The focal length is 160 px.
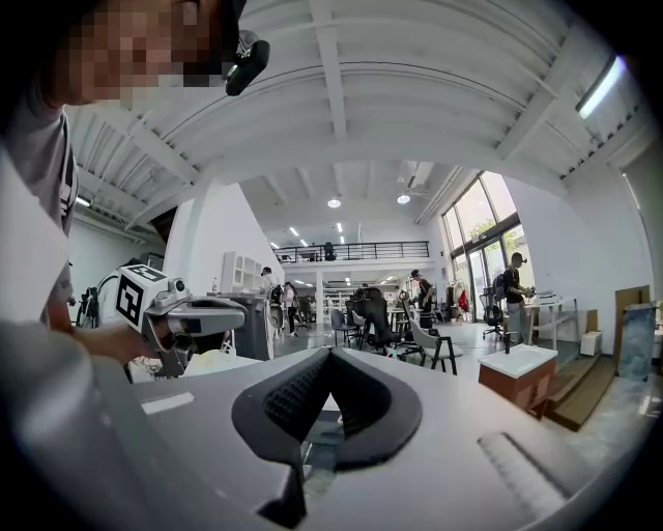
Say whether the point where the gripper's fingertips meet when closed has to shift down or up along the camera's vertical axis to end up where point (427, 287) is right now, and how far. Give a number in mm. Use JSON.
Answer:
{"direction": "down", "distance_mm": 325}

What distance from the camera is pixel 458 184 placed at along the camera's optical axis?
3.815m

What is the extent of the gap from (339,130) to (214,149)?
1.414 metres

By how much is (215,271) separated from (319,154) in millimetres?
2570

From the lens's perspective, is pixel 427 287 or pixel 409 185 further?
pixel 409 185

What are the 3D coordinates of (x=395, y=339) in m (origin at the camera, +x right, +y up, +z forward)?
(0.922, -0.974, 2.008)

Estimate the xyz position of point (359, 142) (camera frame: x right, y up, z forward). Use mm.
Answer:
(285, 1209, 1221)

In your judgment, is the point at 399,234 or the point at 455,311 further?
the point at 399,234

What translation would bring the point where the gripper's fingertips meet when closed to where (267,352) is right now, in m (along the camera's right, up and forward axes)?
(-0.733, -0.920, 1.567)

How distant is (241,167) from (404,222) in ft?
23.612

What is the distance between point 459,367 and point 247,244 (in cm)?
468.6

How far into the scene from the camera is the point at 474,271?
13.020ft

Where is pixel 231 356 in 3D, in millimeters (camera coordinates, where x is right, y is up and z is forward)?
(-817, -712, 1079)

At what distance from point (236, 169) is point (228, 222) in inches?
68.74

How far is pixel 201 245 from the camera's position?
1.318 m

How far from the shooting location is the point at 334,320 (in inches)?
135.50

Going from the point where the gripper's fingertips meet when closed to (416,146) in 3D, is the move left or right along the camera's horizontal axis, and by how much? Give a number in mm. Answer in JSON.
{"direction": "right", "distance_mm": 863}

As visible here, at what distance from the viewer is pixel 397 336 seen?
203.6 cm

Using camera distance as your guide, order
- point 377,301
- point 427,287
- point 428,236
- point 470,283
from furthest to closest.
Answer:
point 428,236 > point 470,283 > point 427,287 > point 377,301

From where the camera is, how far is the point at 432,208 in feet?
18.114

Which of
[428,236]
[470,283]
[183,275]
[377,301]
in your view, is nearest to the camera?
[183,275]

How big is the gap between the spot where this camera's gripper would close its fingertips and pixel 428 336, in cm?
159.2

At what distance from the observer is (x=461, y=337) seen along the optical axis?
9.255ft

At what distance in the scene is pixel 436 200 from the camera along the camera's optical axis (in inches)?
196.91

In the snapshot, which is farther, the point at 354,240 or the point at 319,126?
the point at 354,240

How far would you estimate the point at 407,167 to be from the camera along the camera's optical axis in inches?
165.42

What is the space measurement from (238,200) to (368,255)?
550.1cm
